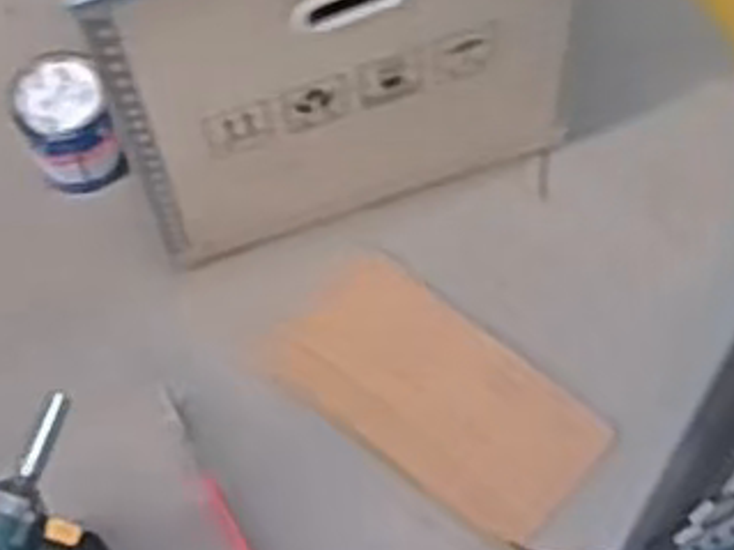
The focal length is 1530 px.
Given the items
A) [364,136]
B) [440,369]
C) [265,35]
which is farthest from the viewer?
[440,369]

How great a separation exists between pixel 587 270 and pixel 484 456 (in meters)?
0.239

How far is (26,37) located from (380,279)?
0.528 meters

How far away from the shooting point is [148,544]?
156.3 cm

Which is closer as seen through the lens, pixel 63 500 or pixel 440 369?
pixel 63 500

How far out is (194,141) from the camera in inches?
57.10

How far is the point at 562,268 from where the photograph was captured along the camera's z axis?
1723mm

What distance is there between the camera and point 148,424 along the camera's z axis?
1.583 metres

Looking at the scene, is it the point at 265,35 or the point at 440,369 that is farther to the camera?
the point at 440,369

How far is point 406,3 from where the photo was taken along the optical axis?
54.19 inches

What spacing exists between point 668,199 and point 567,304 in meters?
0.162

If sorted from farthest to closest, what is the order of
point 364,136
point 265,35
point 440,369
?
point 440,369
point 364,136
point 265,35

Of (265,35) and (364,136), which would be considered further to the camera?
(364,136)

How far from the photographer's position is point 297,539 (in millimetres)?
1621

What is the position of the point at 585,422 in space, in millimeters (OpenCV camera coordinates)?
(231, 156, 1637)

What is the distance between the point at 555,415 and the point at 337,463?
0.241m

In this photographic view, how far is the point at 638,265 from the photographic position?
5.513 feet

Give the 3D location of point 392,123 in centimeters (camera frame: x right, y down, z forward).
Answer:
(2.5, -15.3, 154.6)

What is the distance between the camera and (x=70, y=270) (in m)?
1.755

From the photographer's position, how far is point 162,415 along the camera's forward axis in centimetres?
158.9

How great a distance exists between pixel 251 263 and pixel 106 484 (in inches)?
13.80

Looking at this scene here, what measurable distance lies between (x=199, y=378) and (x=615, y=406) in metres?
0.460

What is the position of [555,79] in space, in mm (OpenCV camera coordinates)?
(195, -202, 1598)
